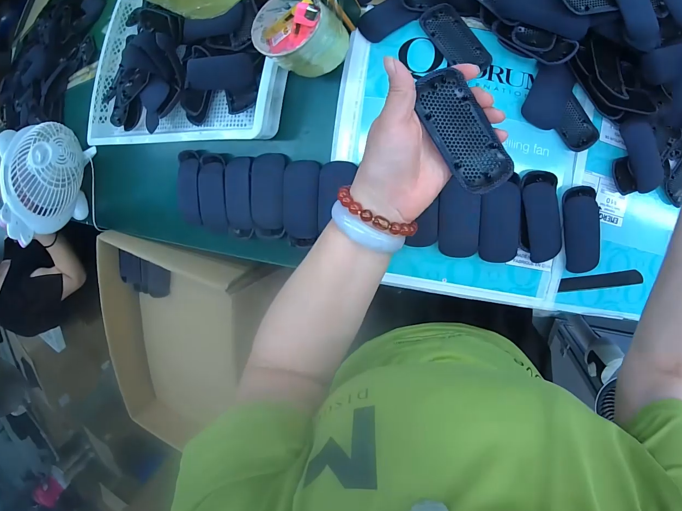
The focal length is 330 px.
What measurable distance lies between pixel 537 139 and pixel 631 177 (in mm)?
146

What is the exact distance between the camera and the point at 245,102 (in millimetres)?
407

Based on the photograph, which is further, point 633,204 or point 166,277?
point 166,277

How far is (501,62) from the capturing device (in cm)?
34.2

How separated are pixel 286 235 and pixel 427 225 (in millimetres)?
197

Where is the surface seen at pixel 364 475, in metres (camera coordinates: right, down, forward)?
(0.007, 0.126, 0.162)

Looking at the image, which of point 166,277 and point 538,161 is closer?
point 538,161

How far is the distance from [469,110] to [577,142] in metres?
0.21

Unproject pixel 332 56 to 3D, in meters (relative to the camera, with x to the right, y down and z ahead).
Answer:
(-0.021, -0.229, 0.337)

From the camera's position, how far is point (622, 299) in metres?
0.36

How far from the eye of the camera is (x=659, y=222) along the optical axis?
32.7cm

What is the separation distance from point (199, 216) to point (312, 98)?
0.834 ft

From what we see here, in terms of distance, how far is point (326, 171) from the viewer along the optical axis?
438mm

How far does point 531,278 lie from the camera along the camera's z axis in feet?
1.35

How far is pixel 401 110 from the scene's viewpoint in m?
0.23

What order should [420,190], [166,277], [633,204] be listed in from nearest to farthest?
[420,190]
[633,204]
[166,277]

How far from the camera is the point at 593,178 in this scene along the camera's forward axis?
0.34m

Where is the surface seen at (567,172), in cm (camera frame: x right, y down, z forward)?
(29.2, -11.5, 35.5)

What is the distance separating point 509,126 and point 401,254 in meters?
0.23

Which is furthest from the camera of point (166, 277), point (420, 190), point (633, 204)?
point (166, 277)

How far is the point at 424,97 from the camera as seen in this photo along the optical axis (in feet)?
0.80

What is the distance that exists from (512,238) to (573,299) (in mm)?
149
